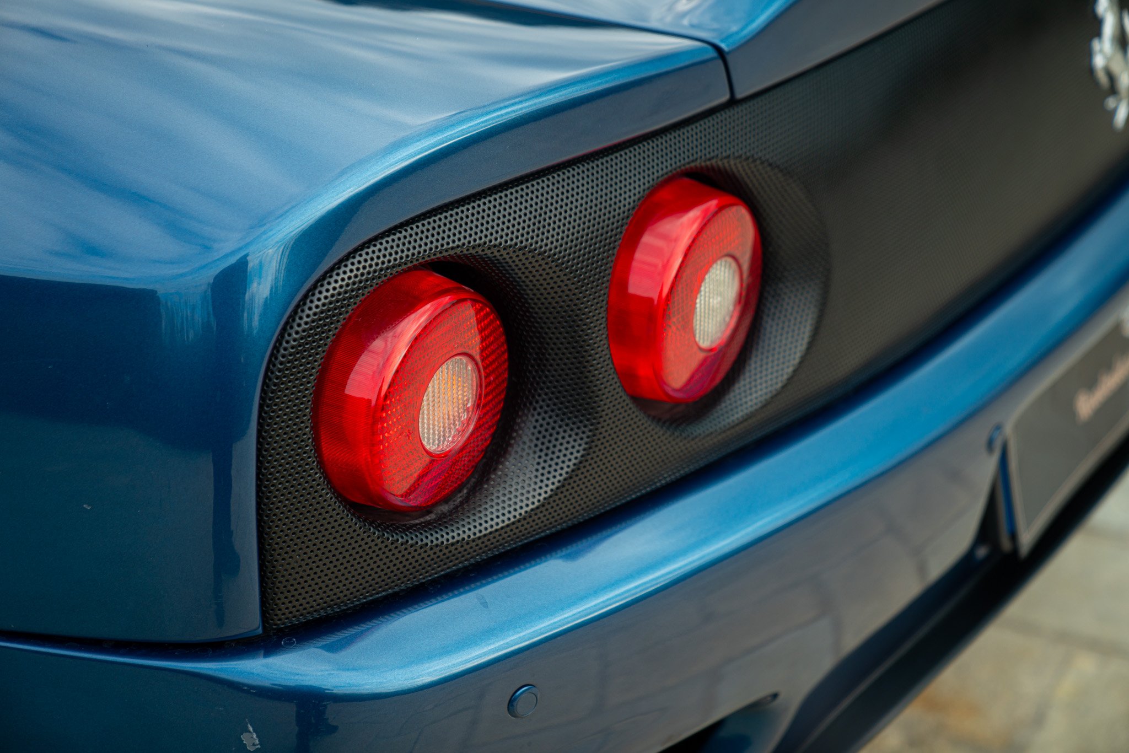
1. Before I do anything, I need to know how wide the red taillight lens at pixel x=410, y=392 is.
13.9 centimeters
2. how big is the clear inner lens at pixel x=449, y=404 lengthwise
6.1 centimeters
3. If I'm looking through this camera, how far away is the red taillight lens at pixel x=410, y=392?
103.0 centimeters
